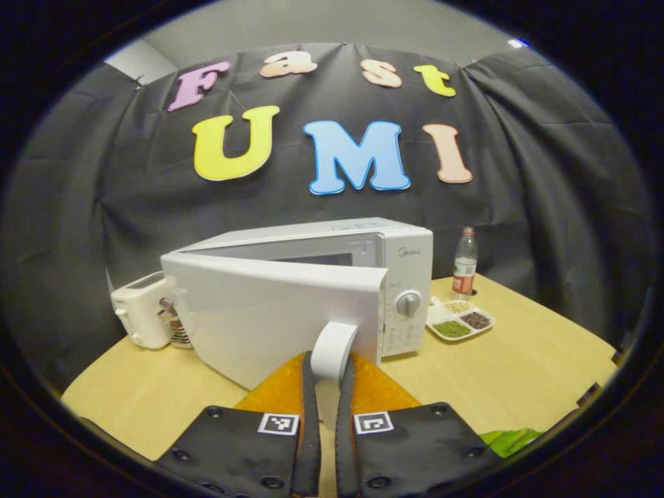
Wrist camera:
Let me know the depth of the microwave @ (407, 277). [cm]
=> 31.9 centimeters
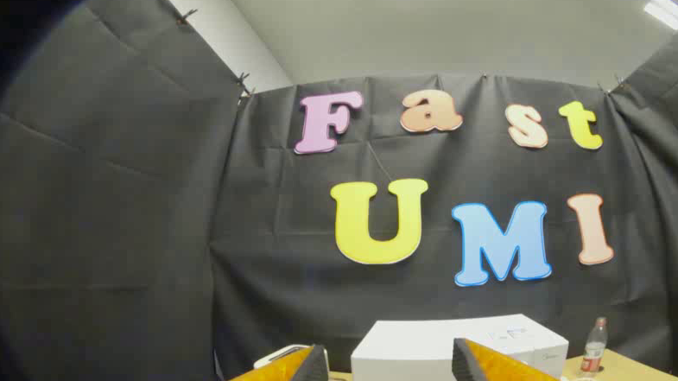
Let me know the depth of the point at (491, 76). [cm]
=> 112.0 centimeters
